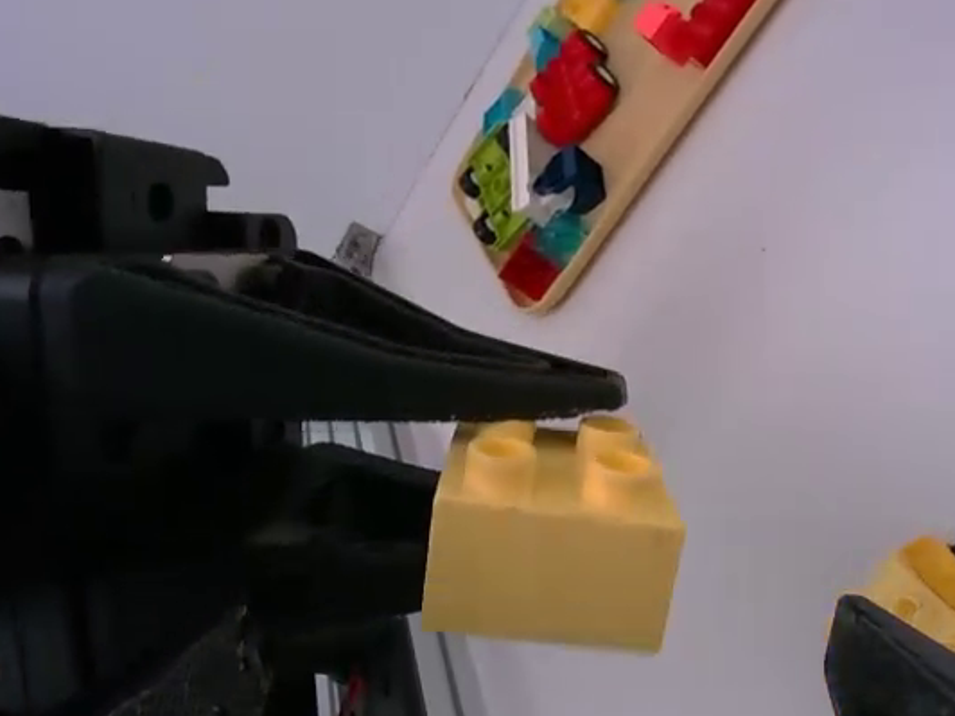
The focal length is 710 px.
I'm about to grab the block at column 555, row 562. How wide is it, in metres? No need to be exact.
roughly 0.03 metres
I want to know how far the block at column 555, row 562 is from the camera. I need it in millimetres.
About 92 millimetres.
